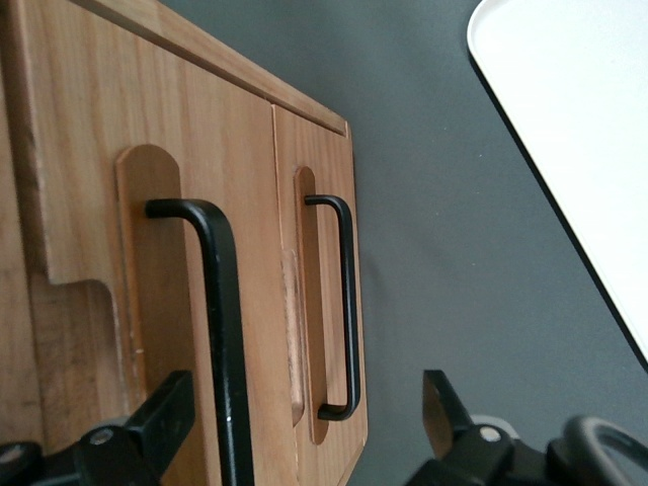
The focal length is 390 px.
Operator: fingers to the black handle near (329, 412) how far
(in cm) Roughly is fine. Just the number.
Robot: 16
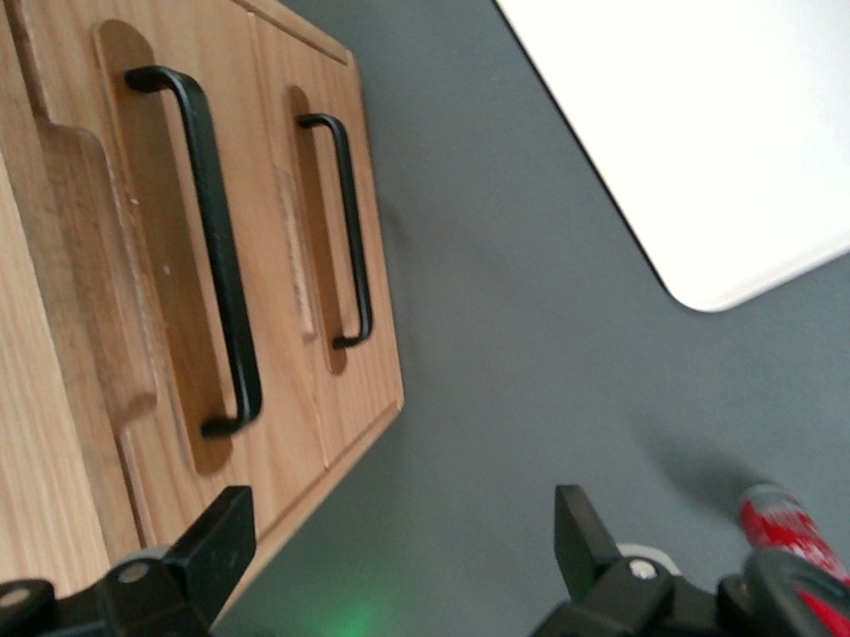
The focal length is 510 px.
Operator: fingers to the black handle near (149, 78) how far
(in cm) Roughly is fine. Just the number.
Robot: 20
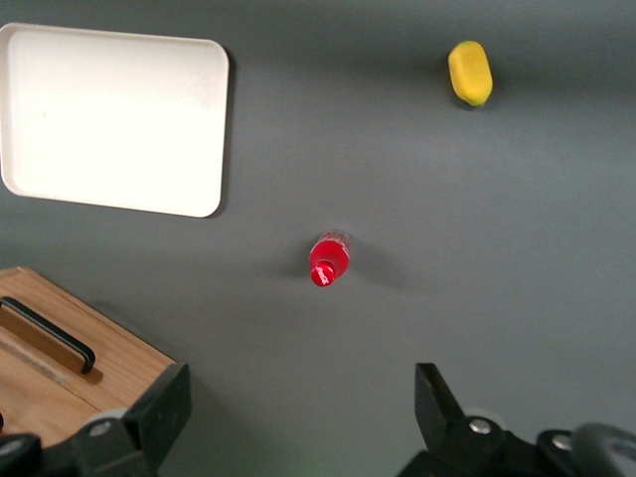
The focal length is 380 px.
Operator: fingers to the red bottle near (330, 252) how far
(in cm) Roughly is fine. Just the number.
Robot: 32
